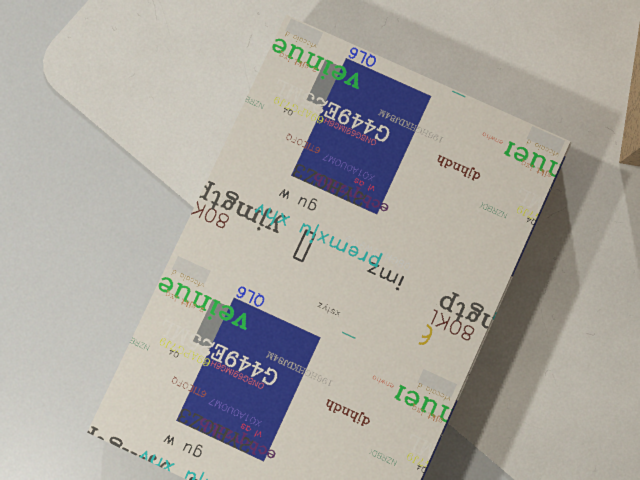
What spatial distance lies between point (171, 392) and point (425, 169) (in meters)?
0.145

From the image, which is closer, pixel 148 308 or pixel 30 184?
pixel 148 308

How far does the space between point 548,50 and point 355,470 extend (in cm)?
21.2

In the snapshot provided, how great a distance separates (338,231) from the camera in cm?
51.5

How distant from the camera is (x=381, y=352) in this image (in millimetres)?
509

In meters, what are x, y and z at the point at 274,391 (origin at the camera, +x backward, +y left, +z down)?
(-0.507, 0.019, 0.064)

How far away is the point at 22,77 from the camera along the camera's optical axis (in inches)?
21.80

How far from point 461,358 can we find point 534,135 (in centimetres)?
10.2

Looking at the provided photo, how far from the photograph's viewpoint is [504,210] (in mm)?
516

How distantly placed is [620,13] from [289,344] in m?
0.218

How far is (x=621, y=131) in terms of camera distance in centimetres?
54.8

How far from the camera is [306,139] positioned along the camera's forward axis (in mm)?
520

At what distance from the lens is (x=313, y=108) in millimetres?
521

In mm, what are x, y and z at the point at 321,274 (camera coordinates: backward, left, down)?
(-513, -1, 15)

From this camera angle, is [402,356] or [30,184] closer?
[402,356]

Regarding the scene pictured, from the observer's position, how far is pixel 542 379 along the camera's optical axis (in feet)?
1.757

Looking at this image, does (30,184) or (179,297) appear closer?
(179,297)

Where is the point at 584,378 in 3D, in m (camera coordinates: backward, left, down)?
(-0.536, -0.119, 0.062)

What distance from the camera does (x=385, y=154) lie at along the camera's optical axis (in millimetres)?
519

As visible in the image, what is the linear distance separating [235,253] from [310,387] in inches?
2.59

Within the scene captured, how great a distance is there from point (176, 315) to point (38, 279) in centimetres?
7.5
